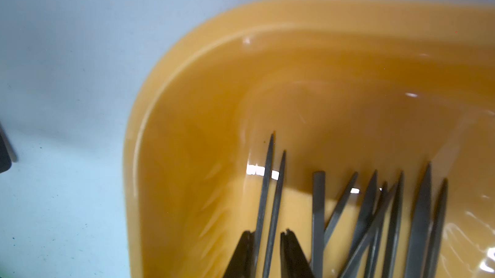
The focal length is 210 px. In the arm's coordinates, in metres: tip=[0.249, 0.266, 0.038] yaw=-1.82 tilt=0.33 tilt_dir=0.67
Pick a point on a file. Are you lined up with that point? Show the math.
File: pixel (274, 219)
Where the gripper would land: (276, 204)
Offset right in the image ≈ -0.002 m
Offset up in the image ≈ -0.010 m
Image right, in the arm's axes = (cos(yaw), sin(yaw)) = (cos(-1.82), sin(-1.82)) = (-0.247, -0.969)
Image up, in the arm's axes = (-sin(yaw), cos(yaw)) = (0.969, -0.247)
Move = offset right × image right + offset up × image up = -0.002 × (-0.247, -0.969) + (-0.010) × (0.969, -0.247) = (-0.009, 0.004) m
Target = tip + move = (0.249, 0.266) + (-0.009, 0.004) = (0.240, 0.270) m
Length of the move = √((-0.009)² + 0.004²) = 0.010 m
Lined up (within 0.02 m)? 0.010 < 0.02, so yes
